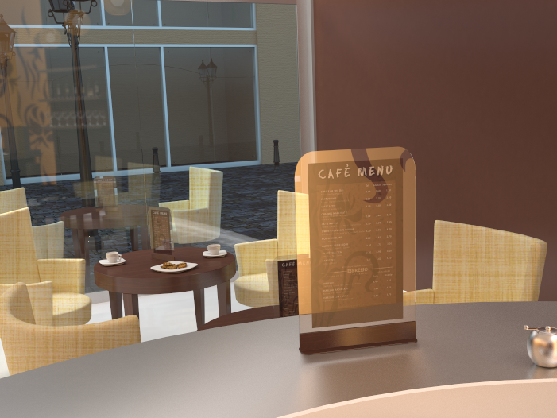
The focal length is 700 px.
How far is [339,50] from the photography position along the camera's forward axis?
6.21m

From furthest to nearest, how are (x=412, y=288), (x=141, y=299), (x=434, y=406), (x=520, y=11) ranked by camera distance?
1. (x=141, y=299)
2. (x=520, y=11)
3. (x=412, y=288)
4. (x=434, y=406)

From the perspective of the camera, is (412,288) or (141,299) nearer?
(412,288)

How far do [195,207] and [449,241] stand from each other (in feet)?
10.7

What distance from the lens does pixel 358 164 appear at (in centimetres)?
143

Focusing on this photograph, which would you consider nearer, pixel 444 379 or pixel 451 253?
pixel 444 379

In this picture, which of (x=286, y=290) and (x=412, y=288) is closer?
(x=412, y=288)

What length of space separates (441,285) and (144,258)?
193 cm

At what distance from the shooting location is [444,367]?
1.34 meters

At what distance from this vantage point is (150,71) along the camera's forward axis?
236 inches

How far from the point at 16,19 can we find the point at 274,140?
2418 millimetres

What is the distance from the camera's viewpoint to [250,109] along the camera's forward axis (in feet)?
21.2

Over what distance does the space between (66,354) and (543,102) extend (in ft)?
10.4

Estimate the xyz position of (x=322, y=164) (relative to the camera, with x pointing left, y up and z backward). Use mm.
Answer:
(-89, 88, -1417)

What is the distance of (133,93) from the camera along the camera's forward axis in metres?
5.94

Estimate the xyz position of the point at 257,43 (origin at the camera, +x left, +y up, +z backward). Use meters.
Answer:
(0.19, 1.48, -6.41)

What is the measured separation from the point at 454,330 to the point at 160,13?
5.00 metres

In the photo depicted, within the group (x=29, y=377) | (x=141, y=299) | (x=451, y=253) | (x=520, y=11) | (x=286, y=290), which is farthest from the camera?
(x=141, y=299)

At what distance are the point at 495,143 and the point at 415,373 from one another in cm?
351

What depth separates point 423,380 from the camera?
1286mm

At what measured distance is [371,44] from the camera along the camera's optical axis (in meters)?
5.77

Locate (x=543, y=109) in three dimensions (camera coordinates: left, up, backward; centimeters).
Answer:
(-153, 58, -413)

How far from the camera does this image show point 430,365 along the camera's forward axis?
136cm
